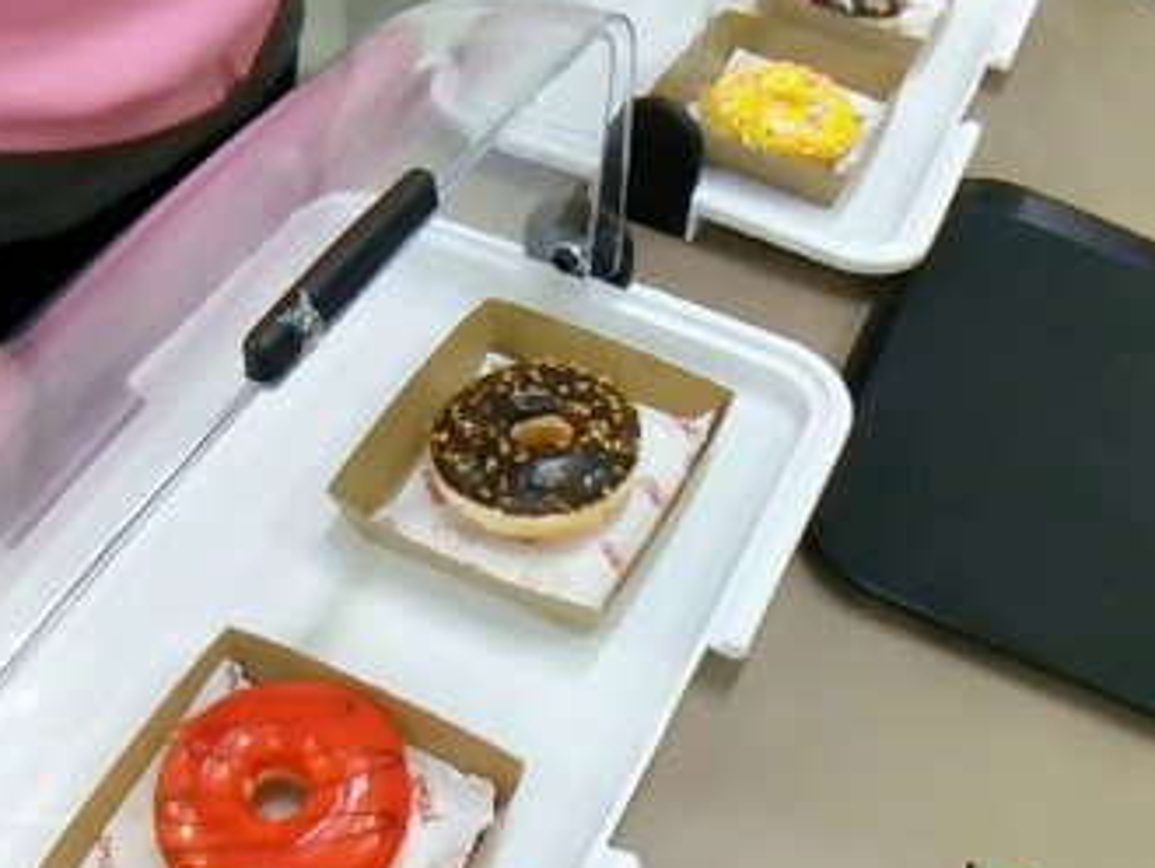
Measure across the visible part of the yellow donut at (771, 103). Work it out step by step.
Physical span ≈ 9.2 cm
Edges: (709, 93), (860, 123)
Span in pixels = √((860 − 709)² + (123 − 93)²) = 154 px
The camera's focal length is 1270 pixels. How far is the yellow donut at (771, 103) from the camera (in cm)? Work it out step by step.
Distance from the camera = focal length × physical span ÷ span in pixels = 1270 × 9.2 ÷ 154 = 75.9 cm
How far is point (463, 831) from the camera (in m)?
0.45
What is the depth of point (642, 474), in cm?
56.0
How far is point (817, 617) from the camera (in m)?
0.54
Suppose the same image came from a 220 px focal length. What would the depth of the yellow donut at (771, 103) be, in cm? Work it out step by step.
Distance from the camera = focal length × physical span ÷ span in pixels = 220 × 9.2 ÷ 154 = 13.1 cm
